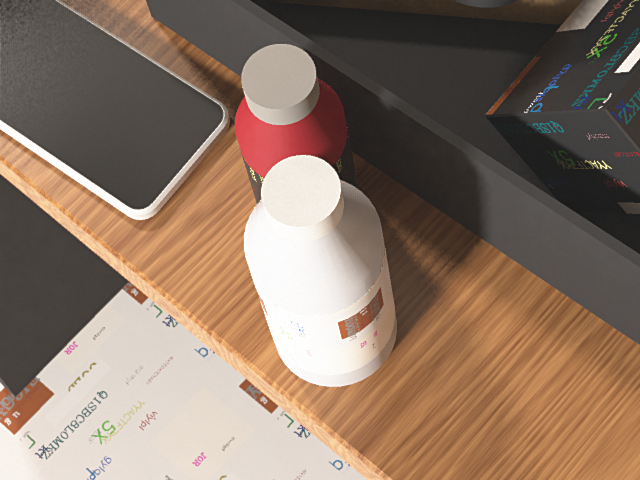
**Question:** depth check: the surface at [113, 475] vs the bottle at [321, 273], which is farther
Answer in a sentence.
**Answer:** Between the surface at [113, 475] and the bottle at [321, 273], the one lying at greater depth is the surface at [113, 475].

**Question:** Camera distance of the surface at [39, 154]? Answer in a sentence.
**Answer:** The camera sees the surface at [39, 154] at a depth of 816 millimeters.

**Question:** How far is the surface at [177, 103] from me, looking through this camera? Answer in a sentence.
**Answer:** In camera coordinates, the surface at [177, 103] has a depth of 814 millimeters.

**Question:** What's the distance to the surface at [638, 122] from the camera position? Answer in a sentence.
**Answer:** Looking through the camera, the surface at [638, 122] is about 680 millimeters away.

**Question:** Which is at less depth: the surface at [563, 465] or the surface at [242, 416]? Answer in a sentence.
**Answer:** Between the surface at [563, 465] and the surface at [242, 416], the one that comes first in depth is the surface at [563, 465].

